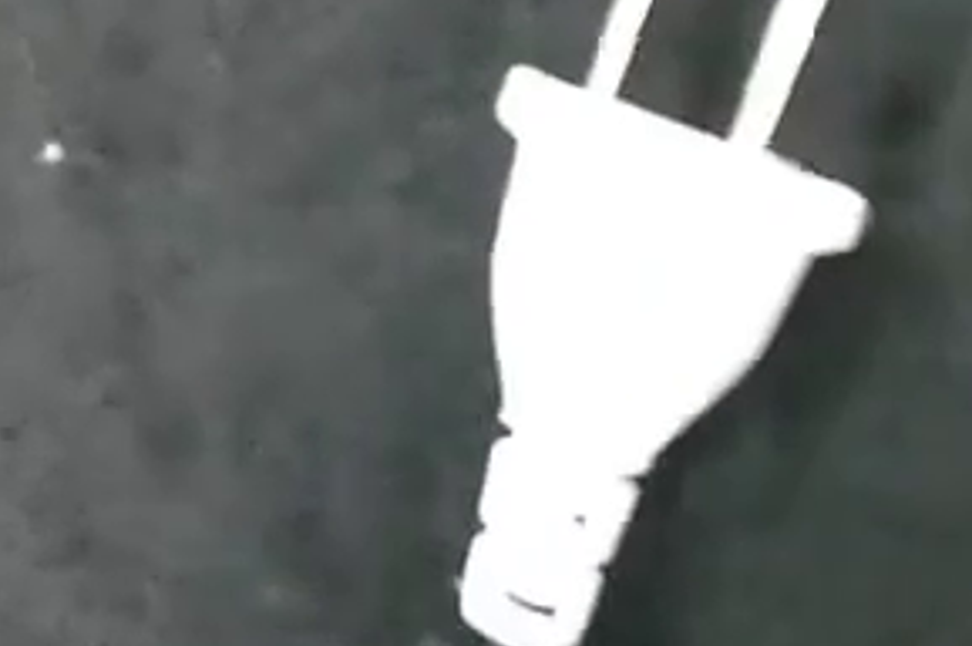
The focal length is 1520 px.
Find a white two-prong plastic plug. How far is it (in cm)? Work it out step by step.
Location: (647, 287)
Edge pixels: (491, 259), (803, 281)
Span in the image = √((803 - 491)² + (281 - 259)²) = 313 px
Real span ≈ 2.1 cm
Depth = focal length · real span / span in the image = 1520 · 2.1 / 313 = 10.2 cm
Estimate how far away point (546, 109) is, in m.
0.099
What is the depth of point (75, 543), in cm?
12.5
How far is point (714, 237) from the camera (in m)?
0.097
